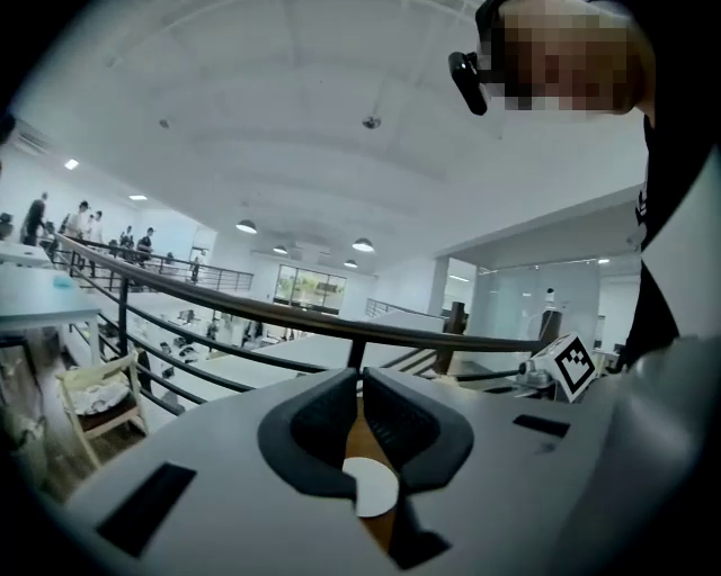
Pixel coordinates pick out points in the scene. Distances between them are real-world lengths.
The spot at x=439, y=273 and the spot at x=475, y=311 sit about 1.44m from each other.
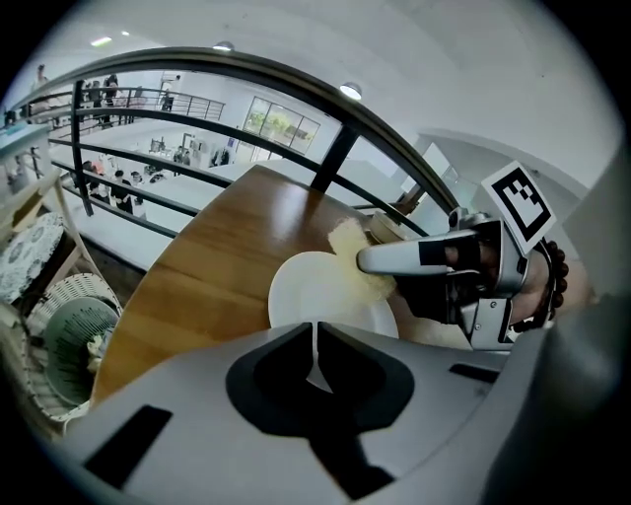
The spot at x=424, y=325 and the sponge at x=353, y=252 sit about 0.21m from each other.
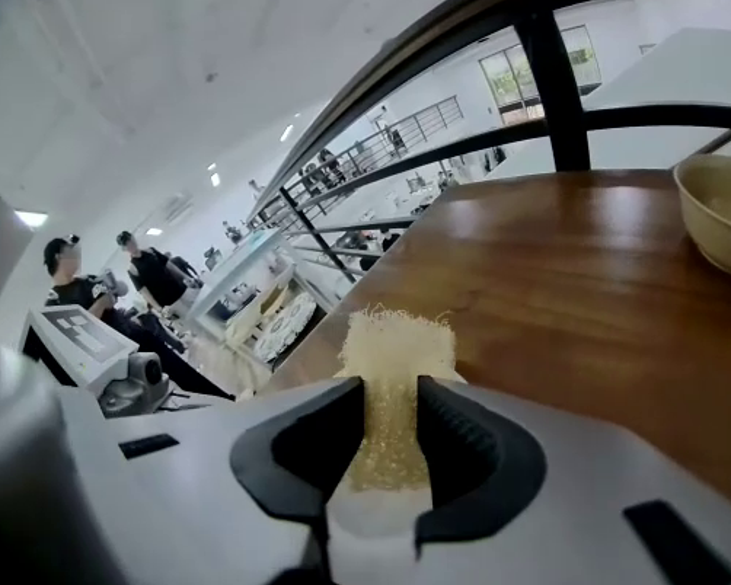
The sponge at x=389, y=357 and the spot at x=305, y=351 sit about 0.17m from each other.
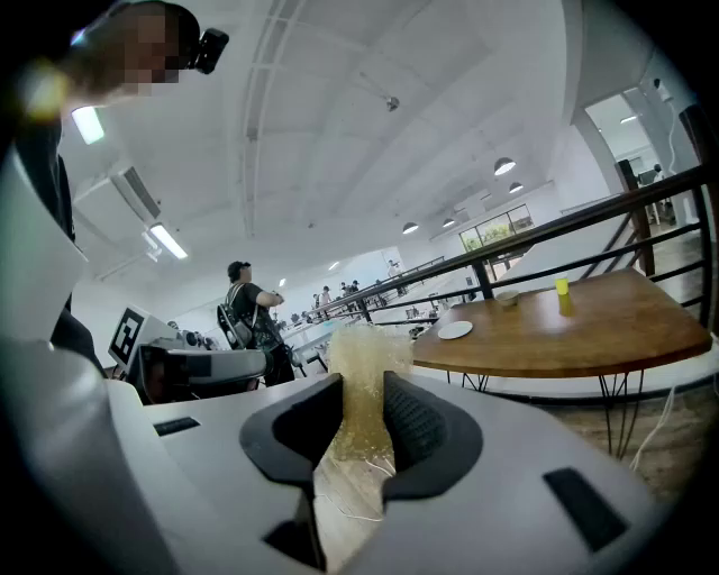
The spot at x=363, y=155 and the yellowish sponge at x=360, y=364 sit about 4.13m from each other.
